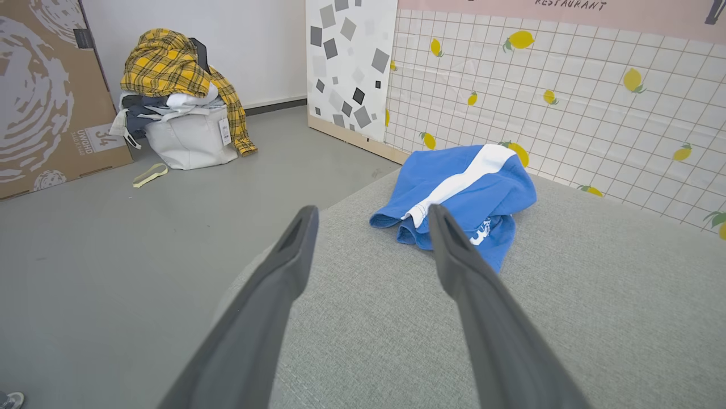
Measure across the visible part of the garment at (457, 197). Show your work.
True span: about 16.2 cm
Opposite edges: (401, 168), (515, 227)
Span in the image = sqrt((515 - 401)^2 + (227 - 168)^2) = 128 px
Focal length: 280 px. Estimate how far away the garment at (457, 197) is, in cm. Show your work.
Distance from the camera = focal length * true span / span in the image = 280 * 16.2 / 128 = 35.4 cm
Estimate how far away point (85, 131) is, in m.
1.03
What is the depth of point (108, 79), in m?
1.19
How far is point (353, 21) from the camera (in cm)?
113.8
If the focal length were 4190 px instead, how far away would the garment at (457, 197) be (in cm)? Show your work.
Distance from the camera = focal length * true span / span in the image = 4190 * 16.2 / 128 = 530.3 cm
